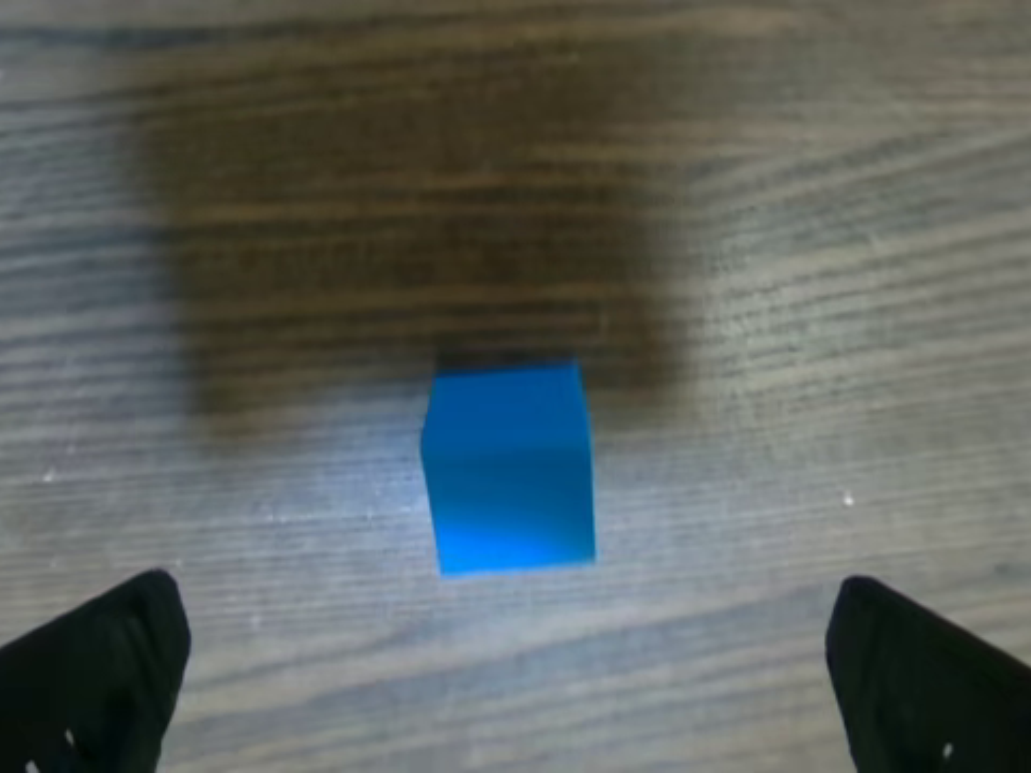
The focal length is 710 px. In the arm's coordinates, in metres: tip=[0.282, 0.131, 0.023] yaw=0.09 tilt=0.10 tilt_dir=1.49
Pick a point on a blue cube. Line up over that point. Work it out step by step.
Blue cube: at (505, 432)
Spot straight below the gripper: (512, 549)
Error right in the picture ≈ -0.001 m
Error up in the picture ≈ 0.019 m
Picture right, in the arm's axes = (cos(yaw), sin(yaw)) = (cos(0.09), sin(0.09)) = (0.996, 0.090)
Picture up, in the arm's axes = (-sin(yaw), cos(yaw)) = (-0.090, 0.996)
Move = error right × picture right + error up × picture up = -0.001 × (0.996, 0.090) + 0.019 × (-0.090, 0.996) = (-0.003, 0.019) m
Target = tip + move = (0.282, 0.131) + (-0.003, 0.019) = (0.279, 0.150) m
Distance to move = √((-0.003)² + 0.019²) = 0.019 m
Lined up before the move (within 0.02 m)? 0.019 < 0.02, so yes
